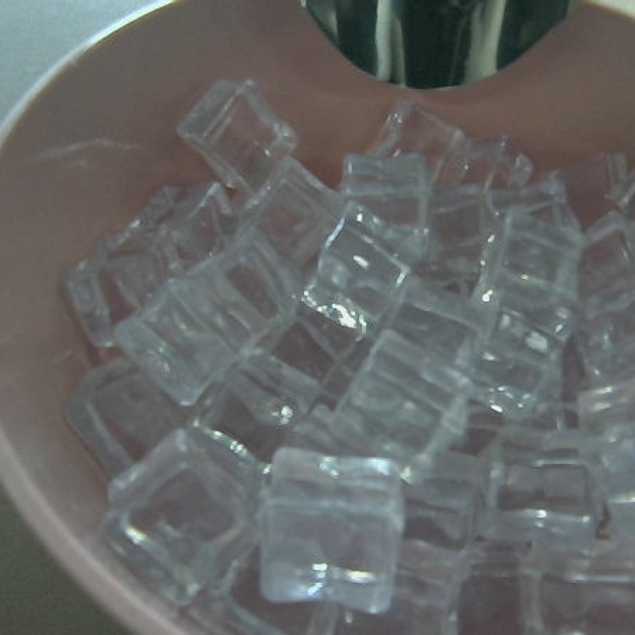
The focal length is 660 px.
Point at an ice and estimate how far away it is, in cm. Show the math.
Location: (333, 509)
Endpoints: (322, 600), (339, 458)
Size in pixels = sqrt((339 - 322)**2 + (600 - 458)**2) = 143 px
Real size ~ 2.6 cm
Depth = focal length * real size / size in pixels = 660 * 2.6 / 143 = 12.0 cm
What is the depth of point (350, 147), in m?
0.210
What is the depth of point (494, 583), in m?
0.143
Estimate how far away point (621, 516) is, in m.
0.139
